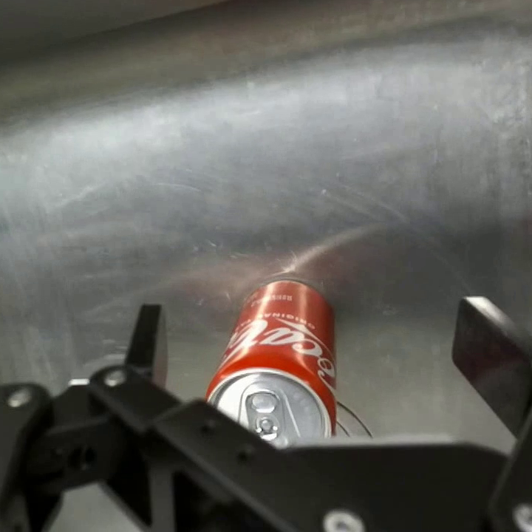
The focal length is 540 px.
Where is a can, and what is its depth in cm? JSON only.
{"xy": [271, 389], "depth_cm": 22.4}
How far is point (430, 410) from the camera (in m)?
0.320
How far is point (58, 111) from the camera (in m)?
0.313
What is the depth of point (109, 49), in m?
0.293
